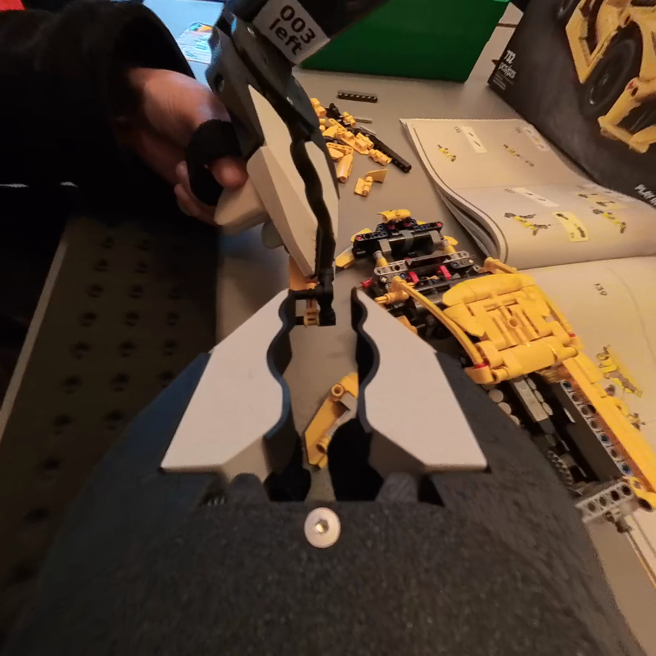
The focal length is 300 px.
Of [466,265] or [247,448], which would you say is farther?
[466,265]

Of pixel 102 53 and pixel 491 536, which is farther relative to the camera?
pixel 102 53

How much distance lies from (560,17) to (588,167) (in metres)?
0.185

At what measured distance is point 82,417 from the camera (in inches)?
6.28

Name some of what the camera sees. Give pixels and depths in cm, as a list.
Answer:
- half-built yellow car (501,337): 16.4 cm
- open instruction book (527,193): 31.2 cm
- green bin (402,37): 40.0 cm

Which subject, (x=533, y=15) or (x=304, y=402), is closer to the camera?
(x=304, y=402)

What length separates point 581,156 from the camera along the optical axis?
0.372 meters

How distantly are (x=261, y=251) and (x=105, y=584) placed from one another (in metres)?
0.243

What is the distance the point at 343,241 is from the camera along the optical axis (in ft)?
0.906

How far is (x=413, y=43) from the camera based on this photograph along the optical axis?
40.7cm

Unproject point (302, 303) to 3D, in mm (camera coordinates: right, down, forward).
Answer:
(-16, -16, 189)

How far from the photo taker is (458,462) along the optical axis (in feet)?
0.209

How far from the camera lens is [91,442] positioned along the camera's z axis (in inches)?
6.11

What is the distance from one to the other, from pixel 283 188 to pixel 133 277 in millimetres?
134

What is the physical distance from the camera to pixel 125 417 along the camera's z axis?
0.539 ft

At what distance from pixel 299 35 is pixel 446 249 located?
180 mm

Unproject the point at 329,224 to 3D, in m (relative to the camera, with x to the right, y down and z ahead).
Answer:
(0.001, -0.059, 0.165)

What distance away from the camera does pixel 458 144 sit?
36.8 cm
